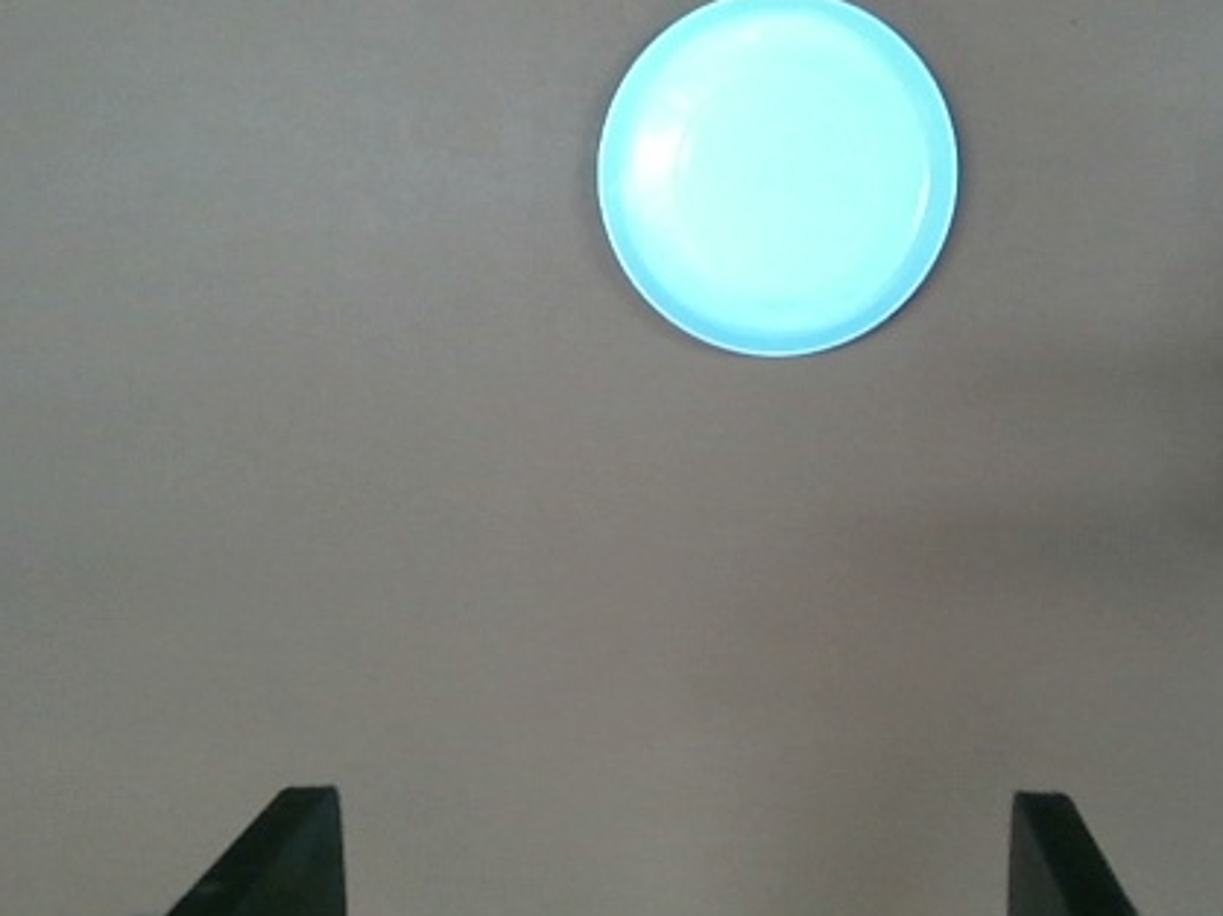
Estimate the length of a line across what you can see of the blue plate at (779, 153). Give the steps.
Real size ≈ 18.3 cm
Opposite edges: (601, 172), (955, 172)
Size in the image = 955 - 601 = 354 px
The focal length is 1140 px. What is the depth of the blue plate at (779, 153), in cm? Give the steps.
Distance = focal length * real size / size in the image = 1140 * 18.3 / 354 = 58.9 cm
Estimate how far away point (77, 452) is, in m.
0.643
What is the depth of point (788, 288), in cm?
60.6
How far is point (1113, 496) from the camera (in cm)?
62.2
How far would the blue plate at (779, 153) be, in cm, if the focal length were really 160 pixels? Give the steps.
Distance = focal length * real size / size in the image = 160 * 18.3 / 354 = 8.3 cm
